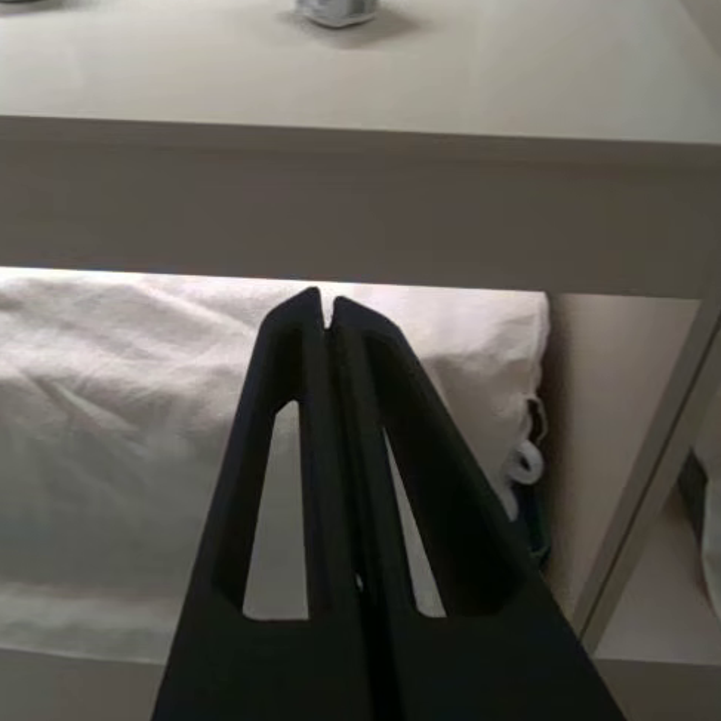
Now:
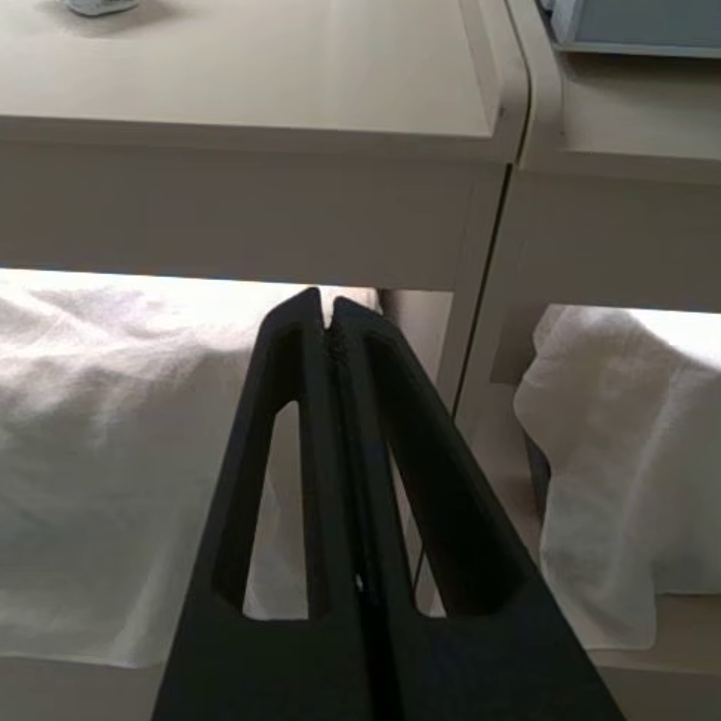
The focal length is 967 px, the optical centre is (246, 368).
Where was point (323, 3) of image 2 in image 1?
[556, 14]
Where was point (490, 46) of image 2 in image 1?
out of view
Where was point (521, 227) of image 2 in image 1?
out of view
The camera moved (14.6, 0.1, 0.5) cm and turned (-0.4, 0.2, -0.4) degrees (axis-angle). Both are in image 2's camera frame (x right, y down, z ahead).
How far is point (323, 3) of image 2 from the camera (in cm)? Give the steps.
Match in image 1: (556, 14)
Lens distortion: small
Without the rotation = (556, 14) rotated by (0.4, -0.2, 0.4) degrees = (556, 9)
Disparity in x = 556 − 323 = 233 px
Pixels from centre = 556 − 246 = 310 px
Depth = (focal length × move right − pixels from centre × move ahead) ÷ disparity = (967 × 14.6 − 310 × 0.5) ÷ 233 = (14118.2 − 155) ÷ 233 = 13963.2 ÷ 233 = 59.9 cm
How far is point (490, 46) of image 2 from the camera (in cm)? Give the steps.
Match in image 1: out of view, so can't triangulate
Estimated depth ≈ 49.5 cm
